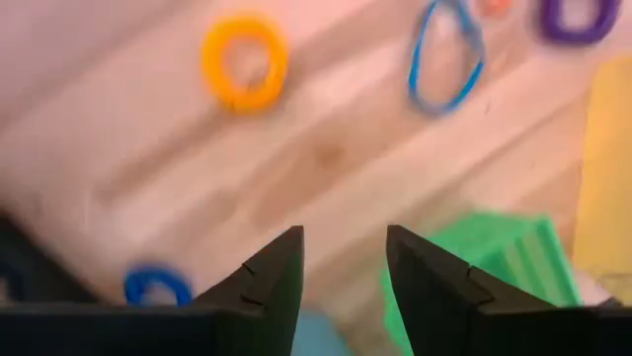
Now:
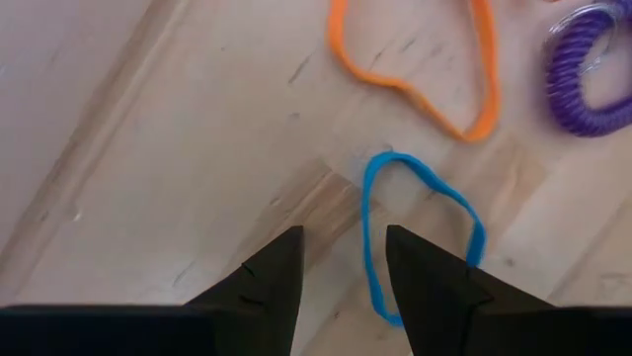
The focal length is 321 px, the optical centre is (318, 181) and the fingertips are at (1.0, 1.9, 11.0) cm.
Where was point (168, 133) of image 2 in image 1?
out of view
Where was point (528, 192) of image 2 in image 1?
[511, 68]
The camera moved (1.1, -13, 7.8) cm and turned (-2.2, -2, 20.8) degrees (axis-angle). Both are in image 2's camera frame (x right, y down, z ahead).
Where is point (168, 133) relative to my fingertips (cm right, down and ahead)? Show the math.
Same point in image 1: out of view, so can't triangulate
Depth by eye ≈ 9.4 cm
Right of the camera = (x - centre x) · depth / focal length = (168 - 318) · 9.4 / 321 = -4.4 cm
Down from the camera = (y - centre y) · depth / focal length = (133 - 181) · 9.4 / 321 = -1.4 cm
From the fingertips = (right, down, depth) - fingertips = (-4.4, -1.4, 9.4) - (1.0, 1.9, 11.0) = (-5.4, -3.3, -1.6) cm
Between the fingers? no
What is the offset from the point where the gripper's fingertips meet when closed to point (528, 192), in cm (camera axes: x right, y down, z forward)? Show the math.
Same point in image 1: (511, 68)
Lens distortion: small
Without the rotation = (511, 68) rotated by (2.2, 2, -20.8) degrees = (473, -14)
Parallax in y = -14 - 192 = -206 px
Pixels from centre = -14 - 181 = -195 px
Depth = (focal length · move down - pixels from centre · move ahead) / parallax = (321 · (-13) - (-195) · 7.8) / (-206) = (-4173 - (-1521)) / (-206) = -2652 / (-206) = 12.9 cm
Right of the camera = (x - centre x) · depth / focal length = (528 - 318) · 12.9 / 321 = 8.4 cm
Down from the camera = (y - centre y) · depth / focal length = (192 - 181) · 12.9 / 321 = 0.4 cm
From the fingertips = (right, down, depth) - fingertips = (8.4, 0.4, 12.9) - (1.0, 1.9, 11.0) = (7.4, -1.5, 1.9) cm
Between the fingers? no
